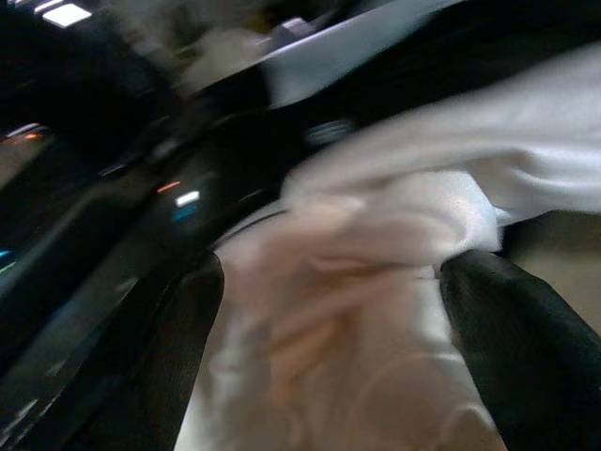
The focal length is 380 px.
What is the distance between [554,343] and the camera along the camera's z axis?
0.063m

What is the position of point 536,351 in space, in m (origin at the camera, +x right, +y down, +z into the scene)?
(0.041, 0.022, 0.066)

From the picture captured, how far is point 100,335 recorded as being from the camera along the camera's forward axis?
0.223ft

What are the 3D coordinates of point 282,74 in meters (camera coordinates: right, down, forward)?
(-0.018, -0.122, 0.308)

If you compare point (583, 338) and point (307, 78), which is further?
point (307, 78)

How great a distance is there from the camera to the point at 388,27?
0.725ft

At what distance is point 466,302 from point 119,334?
0.246 ft

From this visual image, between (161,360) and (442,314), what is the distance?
7.3 cm

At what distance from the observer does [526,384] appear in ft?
0.226

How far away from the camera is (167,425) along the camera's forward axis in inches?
2.80

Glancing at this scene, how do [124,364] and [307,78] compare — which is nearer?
[124,364]

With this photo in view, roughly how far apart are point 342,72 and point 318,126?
0.178ft

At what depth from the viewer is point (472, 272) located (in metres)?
0.090

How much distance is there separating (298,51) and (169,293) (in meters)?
0.256

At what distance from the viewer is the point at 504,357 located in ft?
0.247

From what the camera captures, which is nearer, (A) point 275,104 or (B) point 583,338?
(B) point 583,338

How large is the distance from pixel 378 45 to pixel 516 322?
0.204m

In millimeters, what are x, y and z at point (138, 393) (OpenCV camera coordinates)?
(-26, 27, 60)

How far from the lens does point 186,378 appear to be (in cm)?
8.3

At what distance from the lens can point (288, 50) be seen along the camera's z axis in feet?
0.954

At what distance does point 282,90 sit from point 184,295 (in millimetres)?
273
